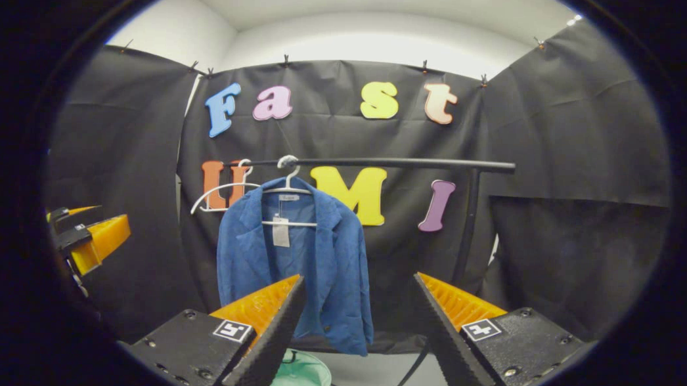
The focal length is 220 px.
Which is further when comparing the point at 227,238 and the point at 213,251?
the point at 213,251

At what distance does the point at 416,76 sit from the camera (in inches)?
40.27

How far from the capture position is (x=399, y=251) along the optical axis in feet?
3.385

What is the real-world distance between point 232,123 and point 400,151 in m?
0.978

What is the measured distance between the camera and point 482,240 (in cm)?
90.4

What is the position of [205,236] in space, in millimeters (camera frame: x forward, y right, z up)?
(1056, -844, -293)

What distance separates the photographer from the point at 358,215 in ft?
3.324

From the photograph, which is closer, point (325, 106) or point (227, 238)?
point (227, 238)

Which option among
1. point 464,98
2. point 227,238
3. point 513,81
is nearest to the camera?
point 227,238

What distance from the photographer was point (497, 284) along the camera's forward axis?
78.0 centimetres

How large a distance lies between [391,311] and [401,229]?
58.2 cm

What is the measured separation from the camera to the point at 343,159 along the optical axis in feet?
1.447

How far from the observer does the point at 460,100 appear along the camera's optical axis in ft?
3.278

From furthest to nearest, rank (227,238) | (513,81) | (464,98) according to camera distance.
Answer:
(464,98)
(513,81)
(227,238)

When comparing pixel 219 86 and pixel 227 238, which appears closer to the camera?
pixel 227 238

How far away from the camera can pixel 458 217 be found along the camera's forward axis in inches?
39.43

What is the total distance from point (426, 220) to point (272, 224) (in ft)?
2.499

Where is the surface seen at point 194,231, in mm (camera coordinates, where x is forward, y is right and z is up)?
(1065, -946, -266)

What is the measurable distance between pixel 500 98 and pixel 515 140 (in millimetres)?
325

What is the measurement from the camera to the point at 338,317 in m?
0.562

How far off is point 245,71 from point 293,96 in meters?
0.471

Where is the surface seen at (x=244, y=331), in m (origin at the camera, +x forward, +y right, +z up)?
(0.065, -0.044, -0.068)

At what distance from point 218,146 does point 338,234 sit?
100.0 centimetres
